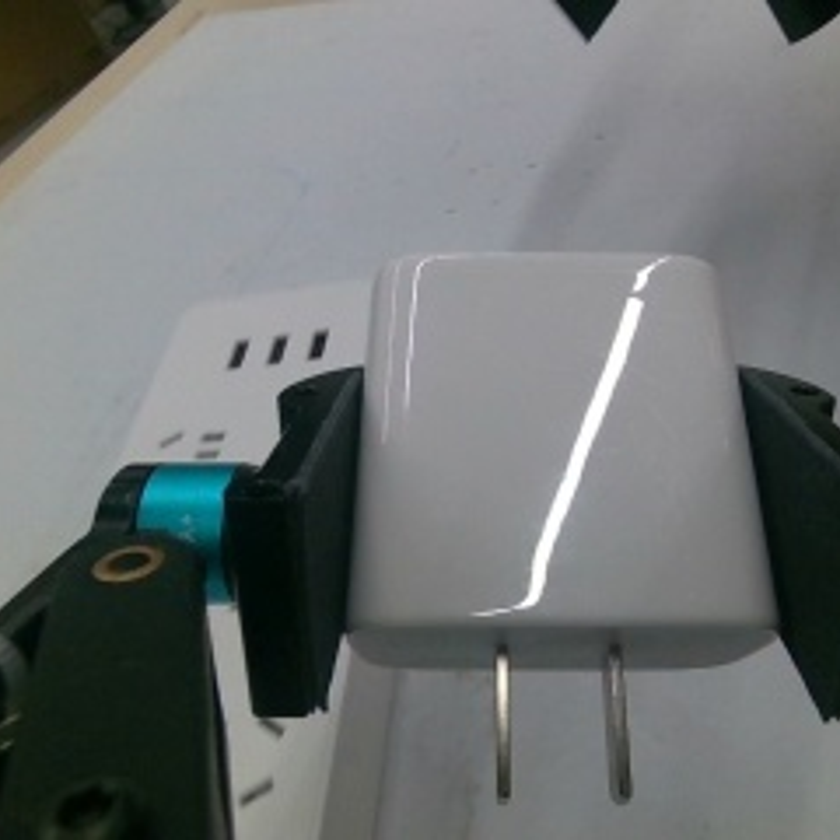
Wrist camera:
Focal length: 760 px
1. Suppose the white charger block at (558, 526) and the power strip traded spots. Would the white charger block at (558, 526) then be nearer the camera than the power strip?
no
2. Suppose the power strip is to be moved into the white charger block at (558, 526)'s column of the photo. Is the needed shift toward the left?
no
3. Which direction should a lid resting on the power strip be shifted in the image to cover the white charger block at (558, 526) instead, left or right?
right
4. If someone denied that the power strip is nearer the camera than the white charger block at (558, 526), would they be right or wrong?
right
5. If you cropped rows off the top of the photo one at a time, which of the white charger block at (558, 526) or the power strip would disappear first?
the power strip
